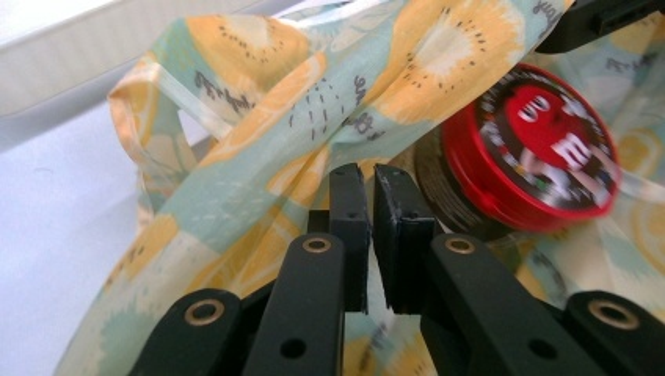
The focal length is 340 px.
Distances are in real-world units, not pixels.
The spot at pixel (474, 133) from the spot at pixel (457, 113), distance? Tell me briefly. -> Close to 1.1 cm.
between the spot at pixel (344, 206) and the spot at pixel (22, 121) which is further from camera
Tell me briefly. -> That would be the spot at pixel (22, 121).
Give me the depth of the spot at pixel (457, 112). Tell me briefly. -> Somewhere near 11.1 cm.
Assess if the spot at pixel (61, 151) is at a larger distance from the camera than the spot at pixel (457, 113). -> Yes
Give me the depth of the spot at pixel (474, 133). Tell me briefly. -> 11.0 cm from the camera.
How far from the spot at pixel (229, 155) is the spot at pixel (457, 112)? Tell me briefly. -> approx 7.4 cm
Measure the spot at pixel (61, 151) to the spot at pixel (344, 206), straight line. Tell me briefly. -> That's roughly 13.8 cm.
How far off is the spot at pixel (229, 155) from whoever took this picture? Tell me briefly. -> 8.3 cm.
